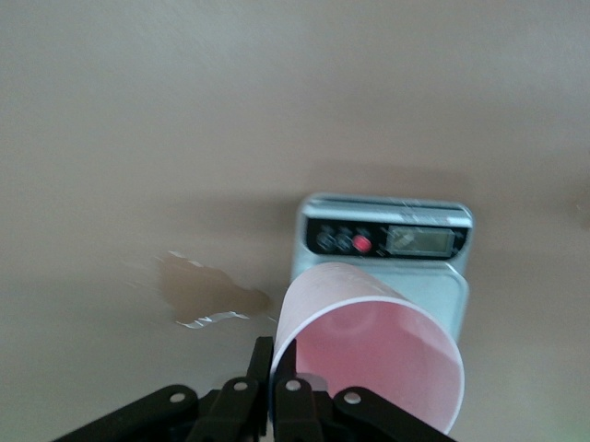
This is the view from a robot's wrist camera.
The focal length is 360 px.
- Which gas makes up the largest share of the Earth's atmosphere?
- Nitrogen
- Depth check: which is nearer the camera, the point at [141, 213] or the pink cup at [369, 359]? Answer in a sentence.
- Comparing the point at [141, 213] and the pink cup at [369, 359], the smaller distance from the camera belongs to the pink cup at [369, 359].
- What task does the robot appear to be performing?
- Moving a cup near a digital scale
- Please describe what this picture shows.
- A black gripper holds a pink cup in front of a pale digital scale on a plain surface, with a puddle-like, irregular shiny patch to the left.
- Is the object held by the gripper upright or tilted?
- Tilted, with its opening toward the camera
- What's the distance from my viewpoint to the point at [412, 376]? Answer in a sentence.
- The depth of the point at [412, 376] is 17.7 cm.
- How far away from the viewer does the scale at [387, 241] sit? Answer in a sentence.
- In this image, the depth of the scale at [387, 241] is roughly 29.6 cm.
- In this photo, does the point at [139, 225] lie less than 58 cm from the point the shot was taken from? Write 1 for yes and 0 for no.
- 1
